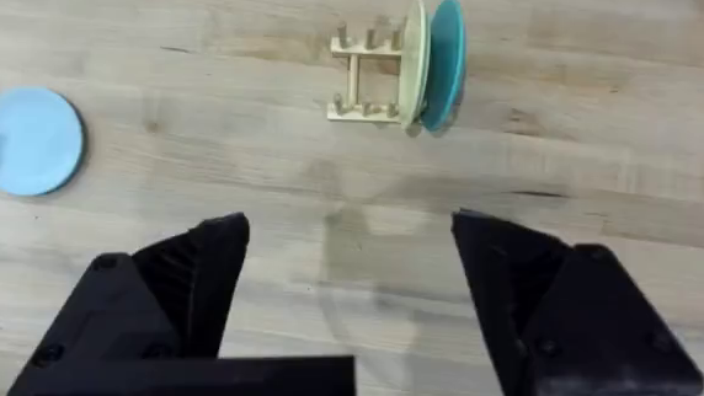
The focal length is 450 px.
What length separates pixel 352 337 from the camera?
1.511 ft

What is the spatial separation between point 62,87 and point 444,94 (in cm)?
40.0

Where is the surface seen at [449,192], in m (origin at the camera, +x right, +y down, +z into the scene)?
(0.100, -0.006, 0.461)

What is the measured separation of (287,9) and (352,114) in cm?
13.6

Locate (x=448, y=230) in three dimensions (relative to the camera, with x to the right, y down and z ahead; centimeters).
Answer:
(9.8, 3.3, 46.0)

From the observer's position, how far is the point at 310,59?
0.47m

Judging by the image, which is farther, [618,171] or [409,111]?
[618,171]

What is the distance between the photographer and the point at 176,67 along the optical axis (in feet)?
1.55

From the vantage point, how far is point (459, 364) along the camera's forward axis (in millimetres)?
457

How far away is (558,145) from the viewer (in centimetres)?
46.0

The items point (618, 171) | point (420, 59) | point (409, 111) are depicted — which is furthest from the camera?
point (618, 171)

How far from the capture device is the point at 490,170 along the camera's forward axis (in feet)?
1.51

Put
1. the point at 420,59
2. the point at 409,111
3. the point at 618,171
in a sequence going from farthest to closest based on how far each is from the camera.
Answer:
1. the point at 618,171
2. the point at 409,111
3. the point at 420,59

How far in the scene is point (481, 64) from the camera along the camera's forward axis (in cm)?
46.3

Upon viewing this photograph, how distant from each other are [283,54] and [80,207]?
10.52 inches

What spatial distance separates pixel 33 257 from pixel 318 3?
40.2 centimetres

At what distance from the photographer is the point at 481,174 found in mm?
461

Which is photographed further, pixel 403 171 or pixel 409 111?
pixel 403 171

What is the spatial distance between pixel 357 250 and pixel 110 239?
25.9 centimetres

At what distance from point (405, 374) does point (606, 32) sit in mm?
405

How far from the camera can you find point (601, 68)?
1.509 ft

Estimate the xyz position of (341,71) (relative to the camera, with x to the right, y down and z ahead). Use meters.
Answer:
(-0.011, -0.132, 0.467)
